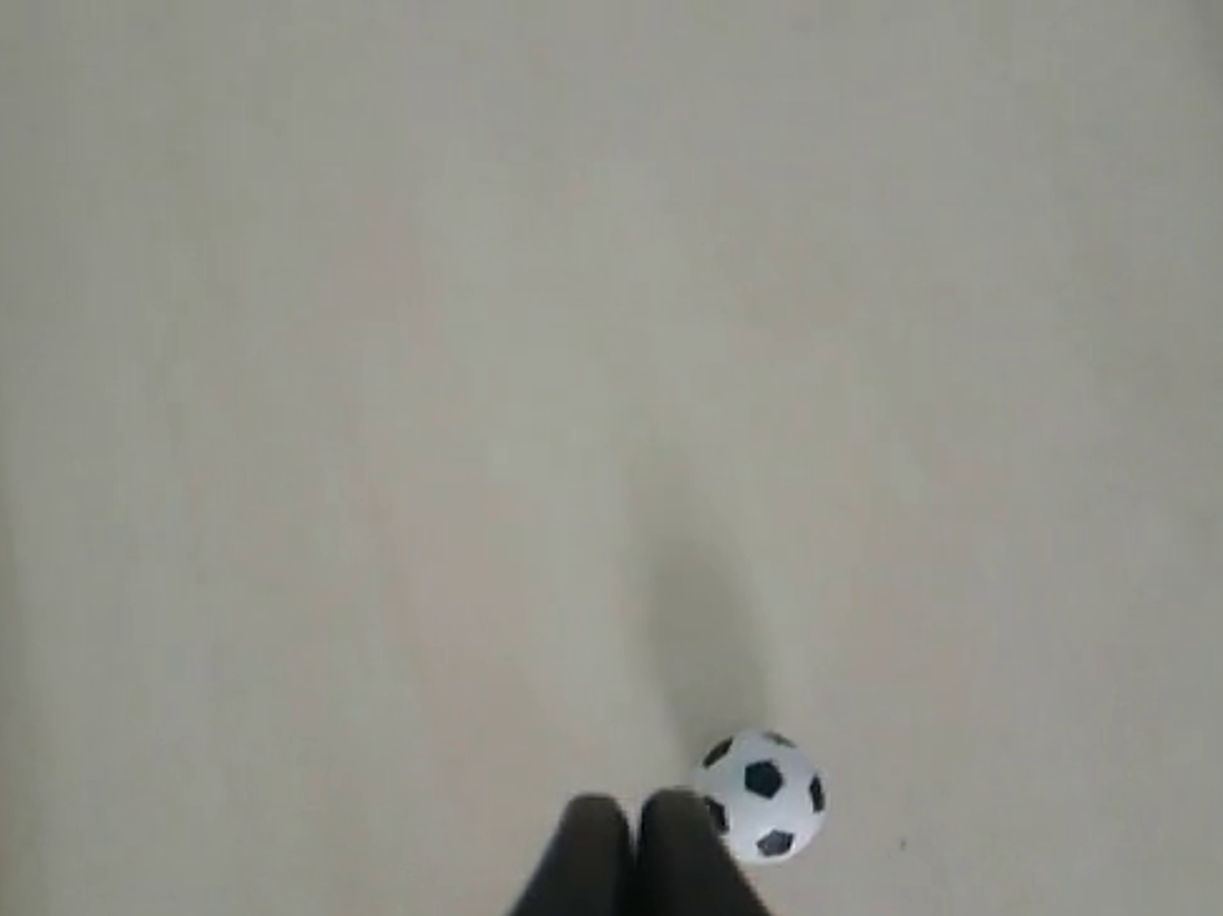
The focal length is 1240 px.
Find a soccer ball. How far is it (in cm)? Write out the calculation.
Location: (758, 781)
Edge pixels: (725, 738), (799, 849)
Size in pixels = √((799 − 725)² + (849 − 738)²) = 133 px
True size ≈ 3.5 cm
Distance = focal length × true size ÷ size in pixels = 1240 × 3.5 ÷ 133 = 32.6 cm
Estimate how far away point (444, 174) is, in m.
0.414
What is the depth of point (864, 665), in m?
0.378
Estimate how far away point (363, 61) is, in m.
0.424
